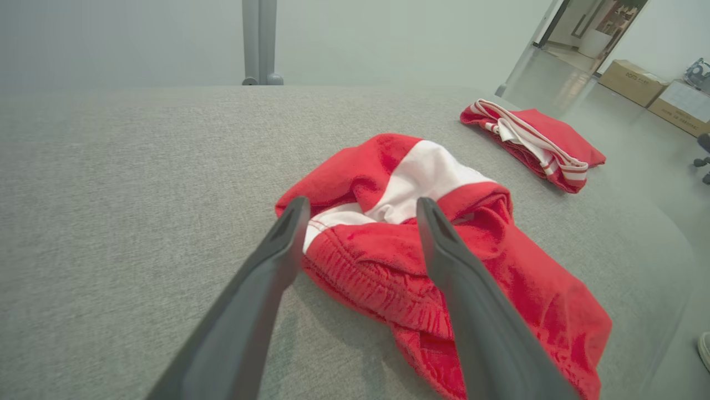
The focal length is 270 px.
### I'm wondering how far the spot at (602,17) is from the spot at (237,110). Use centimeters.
540.4 cm

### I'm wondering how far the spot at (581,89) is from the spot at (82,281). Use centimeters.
380.8 cm

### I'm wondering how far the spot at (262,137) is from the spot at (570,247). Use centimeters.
32.5 cm

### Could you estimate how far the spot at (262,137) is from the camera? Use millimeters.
262 mm

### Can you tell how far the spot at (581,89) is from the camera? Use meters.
2.745 m

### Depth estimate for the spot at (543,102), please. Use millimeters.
2147 mm

